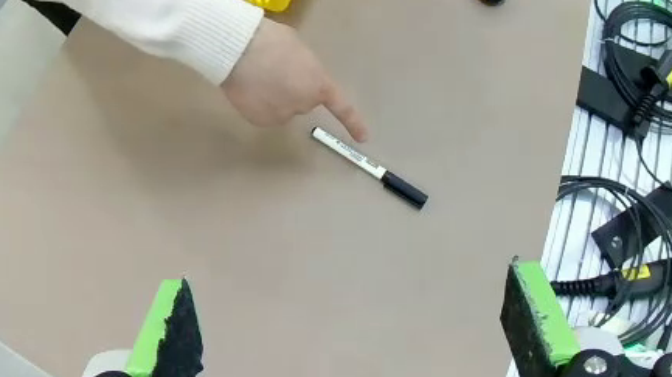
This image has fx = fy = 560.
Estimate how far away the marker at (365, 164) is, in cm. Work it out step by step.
Actual span ≈ 13.9 cm
Endpoints: (312, 129), (425, 204)
Apparent span = √((425 − 312)² + (204 − 129)²) = 136 px
Distance from the camera = focal length × actual span ÷ apparent span = 560 × 13.9 ÷ 136 = 57.2 cm
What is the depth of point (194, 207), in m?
0.551
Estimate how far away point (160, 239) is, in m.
0.536
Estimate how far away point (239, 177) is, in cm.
56.5
